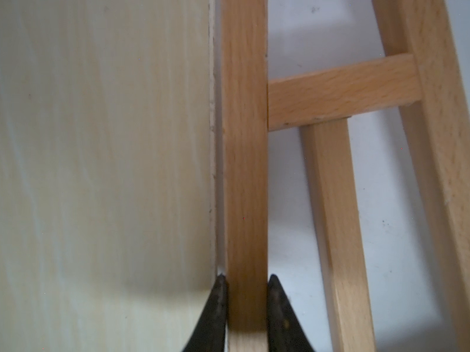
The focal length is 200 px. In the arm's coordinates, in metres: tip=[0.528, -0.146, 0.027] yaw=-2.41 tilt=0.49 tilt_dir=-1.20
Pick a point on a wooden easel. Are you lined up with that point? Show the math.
Wooden easel: pixel (414, 81)
Spot straight below the gripper: (245, 284)
Gap right in the picture ~ 0.071 m
Gap up in the picture ~ 0.088 m
Picture right, in the arm's axes = (cos(yaw), sin(yaw)) = (cos(-2.41), sin(-2.41)) = (-0.744, -0.668)
Picture up, in the arm's axes = (-sin(yaw), cos(yaw)) = (0.668, -0.744)
Move = gap right * picture right + gap up * picture up = 0.071 * (-0.744, -0.668) + 0.088 * (0.668, -0.744) = (0.006, -0.113) m
Target = tip + move = (0.528, -0.146) + (0.006, -0.113) = (0.534, -0.259) m
Distance to move = sqrt(0.006**2 + (-0.113)**2) = 0.113 m
Lined up (within 0.02 m)? 0.113 >= 0.02, so no
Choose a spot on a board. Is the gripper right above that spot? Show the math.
Board: pixel (89, 92)
Spot straight below the gripper: (245, 284)
Gap right in the picture ~ -0.070 m
Gap up in the picture ~ 0.086 m
Picture right, in the arm's axes = (cos(yaw), sin(yaw)) = (cos(-2.41), sin(-2.41)) = (-0.744, -0.668)
Picture up, in the arm's axes = (-sin(yaw), cos(yaw)) = (0.668, -0.744)
Move = gap right * picture right + gap up * picture up = -0.070 * (-0.744, -0.668) + 0.086 * (0.668, -0.744) = (0.110, -0.017) m
Target = tip + move = (0.528, -0.146) + (0.110, -0.017) = (0.638, -0.163) m
Distance to move = sqrt(0.110**2 + (-0.017)**2) = 0.111 m
Lined up (within 0.02 m)? 0.111 >= 0.02, so no
